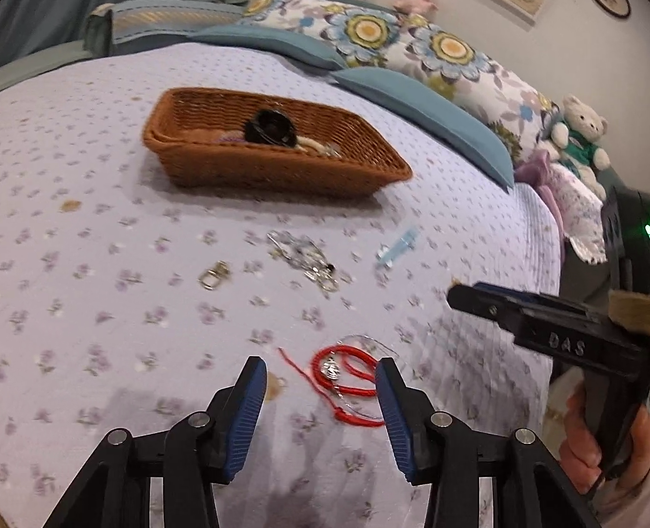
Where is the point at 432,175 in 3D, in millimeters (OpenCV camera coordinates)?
(226, -190, 567)

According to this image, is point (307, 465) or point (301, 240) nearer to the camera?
point (307, 465)

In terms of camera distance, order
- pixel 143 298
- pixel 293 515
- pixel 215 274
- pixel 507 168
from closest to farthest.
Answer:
pixel 293 515 < pixel 143 298 < pixel 215 274 < pixel 507 168

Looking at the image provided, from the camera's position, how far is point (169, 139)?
0.651ft

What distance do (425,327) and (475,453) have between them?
178mm

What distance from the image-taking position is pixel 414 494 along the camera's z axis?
12.5 centimetres

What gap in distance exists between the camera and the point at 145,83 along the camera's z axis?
0.43 meters

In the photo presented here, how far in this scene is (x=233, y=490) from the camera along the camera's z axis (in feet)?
0.34

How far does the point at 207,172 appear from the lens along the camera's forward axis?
244 millimetres

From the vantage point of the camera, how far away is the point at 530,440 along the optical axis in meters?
0.06

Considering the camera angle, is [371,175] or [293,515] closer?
[293,515]

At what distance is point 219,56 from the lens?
0.69 meters

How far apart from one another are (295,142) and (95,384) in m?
0.31

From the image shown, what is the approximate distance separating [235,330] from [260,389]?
0.07 meters

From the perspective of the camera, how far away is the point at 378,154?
0.36 meters

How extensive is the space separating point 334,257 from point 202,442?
0.669 ft

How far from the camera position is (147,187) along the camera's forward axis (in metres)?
0.23

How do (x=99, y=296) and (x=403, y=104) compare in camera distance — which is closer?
(x=99, y=296)

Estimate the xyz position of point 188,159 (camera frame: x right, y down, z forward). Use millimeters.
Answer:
(-115, -92, 217)

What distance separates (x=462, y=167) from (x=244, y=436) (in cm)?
76.9

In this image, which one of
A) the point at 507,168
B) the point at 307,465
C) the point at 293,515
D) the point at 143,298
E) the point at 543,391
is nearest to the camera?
the point at 293,515

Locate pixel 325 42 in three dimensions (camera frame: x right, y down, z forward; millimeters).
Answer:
(2, -846, 863)

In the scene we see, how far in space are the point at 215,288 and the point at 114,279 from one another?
0.242 ft
